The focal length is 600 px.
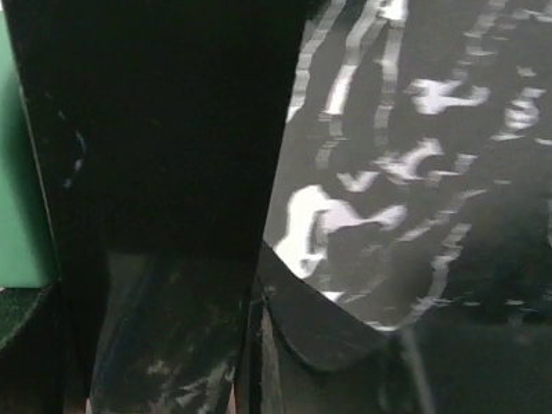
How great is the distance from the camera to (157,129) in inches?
2.97

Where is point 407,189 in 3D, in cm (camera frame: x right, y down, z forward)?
(3.5, -0.5, 17.0)

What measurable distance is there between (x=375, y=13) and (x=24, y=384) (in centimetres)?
15.4

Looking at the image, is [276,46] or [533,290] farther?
[533,290]

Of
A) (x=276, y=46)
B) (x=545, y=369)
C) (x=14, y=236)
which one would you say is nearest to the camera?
(x=545, y=369)

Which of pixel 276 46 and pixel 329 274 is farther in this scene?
pixel 329 274

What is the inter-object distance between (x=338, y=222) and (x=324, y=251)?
11 millimetres

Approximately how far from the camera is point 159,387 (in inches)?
4.98

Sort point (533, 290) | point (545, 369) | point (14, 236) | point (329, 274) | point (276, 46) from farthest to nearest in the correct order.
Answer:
point (329, 274), point (533, 290), point (14, 236), point (276, 46), point (545, 369)

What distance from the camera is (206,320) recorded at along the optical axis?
4.27 inches

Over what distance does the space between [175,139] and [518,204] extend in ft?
0.31

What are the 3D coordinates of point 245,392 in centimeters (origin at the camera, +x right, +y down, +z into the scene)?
(-0.6, 3.3, 10.9)

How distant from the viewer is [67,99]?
7.1cm

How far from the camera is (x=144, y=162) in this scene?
0.08 m

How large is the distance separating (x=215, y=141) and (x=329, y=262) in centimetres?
11.9

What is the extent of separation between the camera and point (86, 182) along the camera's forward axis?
82 millimetres

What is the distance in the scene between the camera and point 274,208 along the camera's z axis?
0.22 metres

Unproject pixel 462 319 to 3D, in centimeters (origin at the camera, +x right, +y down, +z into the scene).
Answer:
(4.3, 2.6, 15.1)

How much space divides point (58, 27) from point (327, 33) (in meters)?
0.15

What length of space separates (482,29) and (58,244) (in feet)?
0.39

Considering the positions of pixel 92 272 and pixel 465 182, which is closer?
pixel 92 272

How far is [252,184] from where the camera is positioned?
0.08 meters

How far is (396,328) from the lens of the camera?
0.17 meters
